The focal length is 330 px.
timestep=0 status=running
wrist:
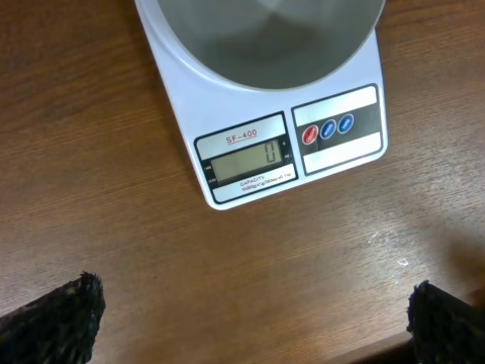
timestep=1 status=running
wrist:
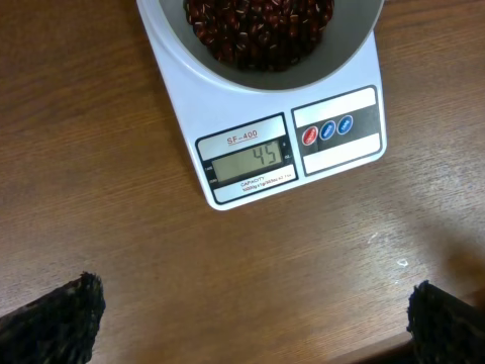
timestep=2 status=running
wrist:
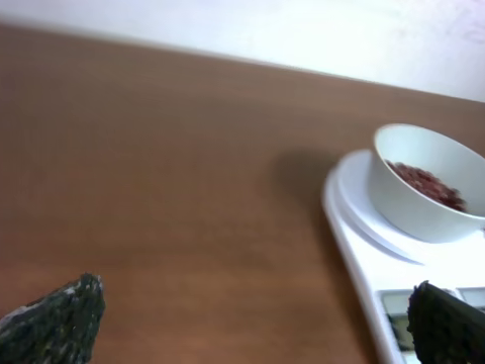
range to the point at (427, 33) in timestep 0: 0.254 m
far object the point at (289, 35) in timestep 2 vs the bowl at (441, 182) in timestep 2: The point at (289, 35) in timestep 2
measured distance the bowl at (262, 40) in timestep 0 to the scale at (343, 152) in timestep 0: 0.107 m
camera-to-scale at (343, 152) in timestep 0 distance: 0.255 m
